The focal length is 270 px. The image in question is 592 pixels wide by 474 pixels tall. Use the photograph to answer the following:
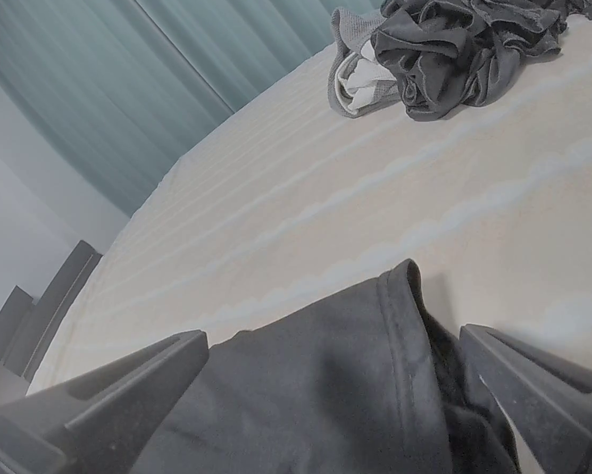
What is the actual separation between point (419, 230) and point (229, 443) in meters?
0.159

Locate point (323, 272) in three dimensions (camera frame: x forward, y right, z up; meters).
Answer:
(0.189, 0.018, -0.025)

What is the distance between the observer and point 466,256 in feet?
0.408

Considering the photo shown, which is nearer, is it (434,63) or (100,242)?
(434,63)

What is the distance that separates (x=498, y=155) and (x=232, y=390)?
0.707ft

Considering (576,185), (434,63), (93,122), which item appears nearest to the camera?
(576,185)

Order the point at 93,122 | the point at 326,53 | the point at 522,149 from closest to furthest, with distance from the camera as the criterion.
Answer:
1. the point at 522,149
2. the point at 326,53
3. the point at 93,122

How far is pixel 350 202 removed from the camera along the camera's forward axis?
8.54 inches

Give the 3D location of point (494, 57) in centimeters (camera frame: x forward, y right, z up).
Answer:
(15.8, 16.0, 14.1)

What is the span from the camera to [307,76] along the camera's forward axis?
71.8cm

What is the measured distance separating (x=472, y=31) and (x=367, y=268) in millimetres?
209

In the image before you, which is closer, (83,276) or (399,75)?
(399,75)

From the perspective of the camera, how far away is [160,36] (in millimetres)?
1229

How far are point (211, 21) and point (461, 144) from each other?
1549 millimetres

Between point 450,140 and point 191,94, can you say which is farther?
point 191,94

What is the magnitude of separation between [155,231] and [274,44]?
1145 mm

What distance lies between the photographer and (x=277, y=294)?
20.8 cm

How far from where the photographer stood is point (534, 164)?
0.390 ft

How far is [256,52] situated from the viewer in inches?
49.61

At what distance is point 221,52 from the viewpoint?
1.276m

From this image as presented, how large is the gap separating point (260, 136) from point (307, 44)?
0.993 meters

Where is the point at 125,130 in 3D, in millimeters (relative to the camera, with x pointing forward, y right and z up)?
(1718, -1240, 717)

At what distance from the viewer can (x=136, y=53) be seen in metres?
1.307
